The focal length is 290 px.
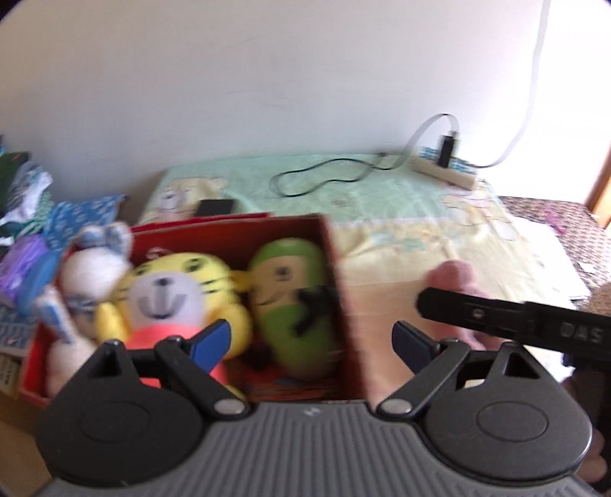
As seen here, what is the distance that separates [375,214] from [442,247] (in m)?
0.129

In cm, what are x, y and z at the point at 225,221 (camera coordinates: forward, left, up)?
(27.0, 8.8, 3.7)

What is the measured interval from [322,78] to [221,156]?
0.288m

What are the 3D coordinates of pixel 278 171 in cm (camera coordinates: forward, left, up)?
(58.7, 7.9, 18.4)

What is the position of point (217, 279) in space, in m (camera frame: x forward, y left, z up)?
(0.235, 0.084, -0.018)

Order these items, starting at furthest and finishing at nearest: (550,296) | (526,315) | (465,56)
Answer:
(465,56) > (550,296) > (526,315)

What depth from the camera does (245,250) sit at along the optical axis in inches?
11.40

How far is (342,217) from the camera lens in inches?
19.27

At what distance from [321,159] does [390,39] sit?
1.062 ft

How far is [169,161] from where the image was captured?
59.5cm

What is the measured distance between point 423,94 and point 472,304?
2.072 feet

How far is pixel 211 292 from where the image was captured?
22.5cm

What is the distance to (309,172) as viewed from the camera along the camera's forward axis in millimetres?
589

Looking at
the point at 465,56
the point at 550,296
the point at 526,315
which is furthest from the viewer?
the point at 465,56

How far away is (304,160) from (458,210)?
352mm

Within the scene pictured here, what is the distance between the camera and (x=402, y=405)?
0.062 metres

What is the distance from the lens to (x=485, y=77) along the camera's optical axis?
1.757 feet

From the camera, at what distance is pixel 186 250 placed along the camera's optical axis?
10.98 inches

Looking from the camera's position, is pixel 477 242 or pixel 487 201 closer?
pixel 477 242

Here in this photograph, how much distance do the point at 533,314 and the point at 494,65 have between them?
0.760 metres

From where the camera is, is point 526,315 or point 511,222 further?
point 511,222

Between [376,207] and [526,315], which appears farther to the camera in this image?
[376,207]

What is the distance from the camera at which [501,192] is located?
2.691 feet
